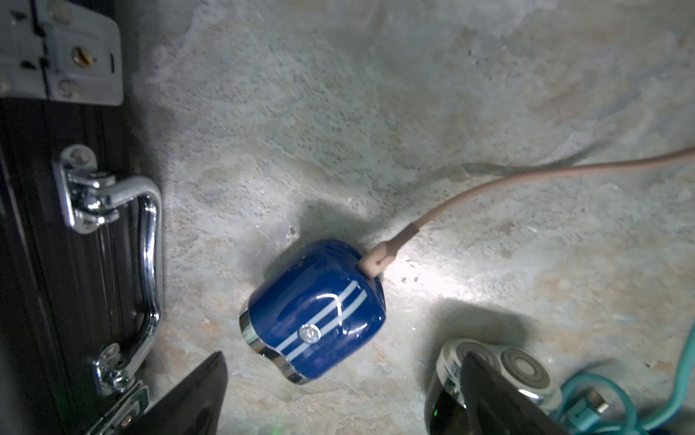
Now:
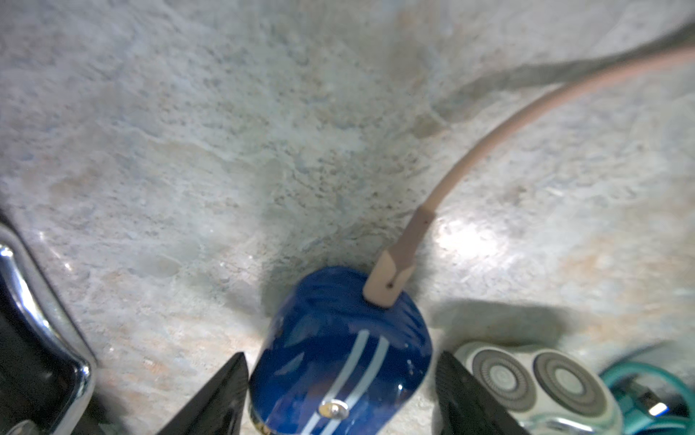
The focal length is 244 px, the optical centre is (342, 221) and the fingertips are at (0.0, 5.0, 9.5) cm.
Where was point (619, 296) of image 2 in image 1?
[575, 314]
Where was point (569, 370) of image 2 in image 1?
[527, 361]
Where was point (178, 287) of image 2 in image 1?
[260, 257]
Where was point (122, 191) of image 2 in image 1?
[251, 182]
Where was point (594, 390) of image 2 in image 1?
[542, 374]
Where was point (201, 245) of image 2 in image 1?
[290, 228]
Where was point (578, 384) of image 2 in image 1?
[532, 369]
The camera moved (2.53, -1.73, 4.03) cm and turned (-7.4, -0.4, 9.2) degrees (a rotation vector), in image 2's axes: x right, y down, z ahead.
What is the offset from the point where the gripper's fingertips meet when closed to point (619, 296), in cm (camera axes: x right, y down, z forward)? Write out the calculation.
In image 1: (575, 314)
Lens distortion: small
Without the rotation = (575, 314) rotated by (7.4, 0.4, -9.2) degrees = (580, 243)
Shift in y = 243 - 296 = -53 px
Pixels from centre = 243 - 221 = 22 px
Depth = (focal length * move down - pixels from centre * move ahead) / shift = (244 * (-1.73) - 22 * 4.03) / (-53) = (-422.12 - 88.66) / (-53) = -510.78 / (-53) = 9.6 cm
Right of the camera ≈ 11.0 cm
Down from the camera ≈ 2.8 cm
From the fingertips = (right, down, depth) - fingertips = (11.0, 2.8, 9.6) - (0.0, 5.0, 9.5) = (11.0, -2.2, 0.1) cm
Would the fingertips close on that exact spot? no
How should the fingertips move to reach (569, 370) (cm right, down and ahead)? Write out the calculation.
In image 1: (527, 361)
Lens distortion: small
Without the rotation = (527, 361) rotated by (7.4, 0.4, -9.2) degrees = (536, 293)
Shift in y = 293 - 370 = -77 px
Pixels from centre = 293 - 221 = 72 px
Depth = (focal length * move down - pixels from centre * move ahead) / shift = (244 * (-1.73) - 72 * 4.03) / (-77) = (-422.12 - 290.16) / (-77) = -712.28 / (-77) = 9.3 cm
Right of the camera ≈ 8.7 cm
Down from the camera ≈ 5.3 cm
From the fingertips = (right, down, depth) - fingertips = (8.7, 5.3, 9.3) - (0.0, 5.0, 9.5) = (8.7, 0.3, -0.2) cm
Would the fingertips close on that exact spot? no
